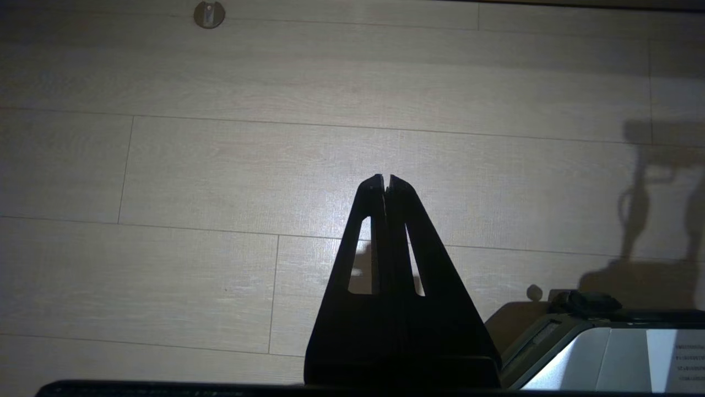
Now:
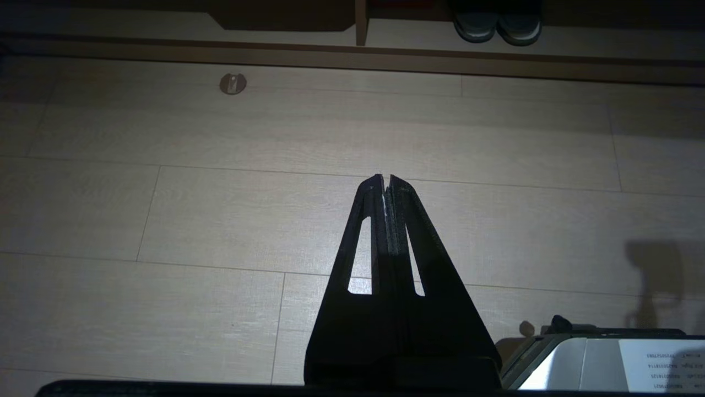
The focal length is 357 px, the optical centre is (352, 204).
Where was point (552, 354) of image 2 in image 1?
[570, 345]
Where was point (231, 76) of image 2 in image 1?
[206, 5]
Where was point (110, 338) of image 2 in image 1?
[99, 304]
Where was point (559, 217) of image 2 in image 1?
[580, 173]
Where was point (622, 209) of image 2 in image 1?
[650, 164]
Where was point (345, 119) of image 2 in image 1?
[342, 58]
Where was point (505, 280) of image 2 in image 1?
[516, 242]
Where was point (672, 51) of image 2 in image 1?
out of view
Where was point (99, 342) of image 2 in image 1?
[89, 307]
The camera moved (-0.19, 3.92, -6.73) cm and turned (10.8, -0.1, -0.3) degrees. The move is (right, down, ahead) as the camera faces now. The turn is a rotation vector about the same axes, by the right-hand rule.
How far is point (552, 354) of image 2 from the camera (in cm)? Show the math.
Match in image 1: (570, 345)
Lens distortion: small
With the camera's turn undone = (570, 345) rotated by (-10.8, 0.1, 0.3) degrees = (592, 432)
Parallax in y = 432 - 354 = 78 px
Pixels from centre = 432 - 204 = 228 px
Depth = (focal length * move down - pixels from centre * move ahead) / parallax = (357 * 3.92 - 228 * (-6.73)) / 78 = (1399.44 - (-1534.44)) / 78 = 2933.88 / 78 = 37.6 cm
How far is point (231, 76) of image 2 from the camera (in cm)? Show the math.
Match in image 1: (206, 5)
Lens distortion: small
With the camera's turn undone = (206, 5) rotated by (-10.8, 0.1, 0.3) degrees = (219, 85)
Parallax in x = 219 - 231 = -12 px
Pixels from centre = 219 - 352 = -133 px
Depth = (focal length * move right - pixels from centre * move ahead) / parallax = (357 * (-0.19) - (-133) * (-6.73)) / (-12) = (-67.83 - 895.09) / (-12) = -962.92 / (-12) = 80.2 cm
